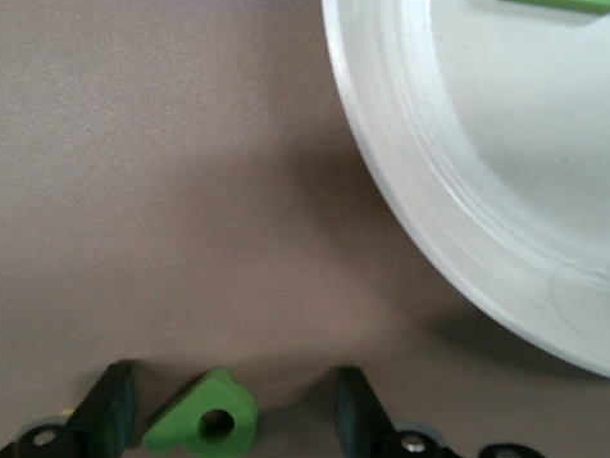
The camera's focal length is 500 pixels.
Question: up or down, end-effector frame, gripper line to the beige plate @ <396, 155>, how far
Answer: 77 millimetres up

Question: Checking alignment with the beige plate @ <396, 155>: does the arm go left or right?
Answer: right

